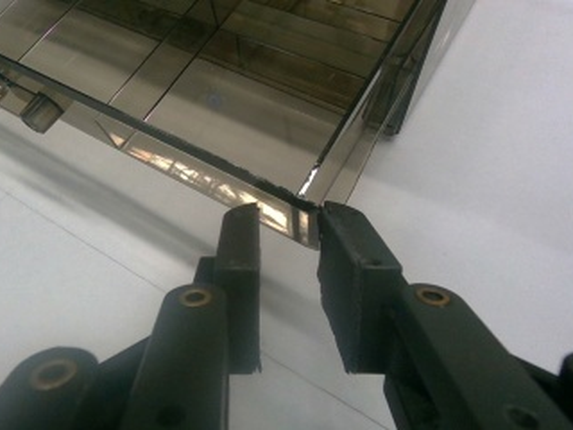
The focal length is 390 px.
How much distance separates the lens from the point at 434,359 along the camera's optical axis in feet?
0.185

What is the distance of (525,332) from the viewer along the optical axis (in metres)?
0.135

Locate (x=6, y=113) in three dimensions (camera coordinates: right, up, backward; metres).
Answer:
(-0.142, 0.051, -0.185)

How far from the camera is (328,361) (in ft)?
0.429

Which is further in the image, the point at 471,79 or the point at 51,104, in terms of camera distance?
the point at 471,79

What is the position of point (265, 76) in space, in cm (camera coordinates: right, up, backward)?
(-1.0, 6.8, -19.1)

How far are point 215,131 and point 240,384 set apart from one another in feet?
0.353

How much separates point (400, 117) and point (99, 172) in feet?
0.431

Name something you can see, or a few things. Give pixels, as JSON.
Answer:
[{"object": "drawer wall", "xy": [307, 215]}]

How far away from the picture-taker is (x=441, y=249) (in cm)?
14.9

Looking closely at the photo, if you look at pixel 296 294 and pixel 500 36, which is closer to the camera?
pixel 296 294

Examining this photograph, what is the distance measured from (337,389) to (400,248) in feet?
0.183

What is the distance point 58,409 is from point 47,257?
0.123m

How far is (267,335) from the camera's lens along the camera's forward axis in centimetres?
13.5

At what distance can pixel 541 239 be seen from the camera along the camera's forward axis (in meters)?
0.151

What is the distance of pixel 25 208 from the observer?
0.159 meters

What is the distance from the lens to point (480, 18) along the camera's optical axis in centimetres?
20.8

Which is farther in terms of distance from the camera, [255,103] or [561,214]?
[255,103]
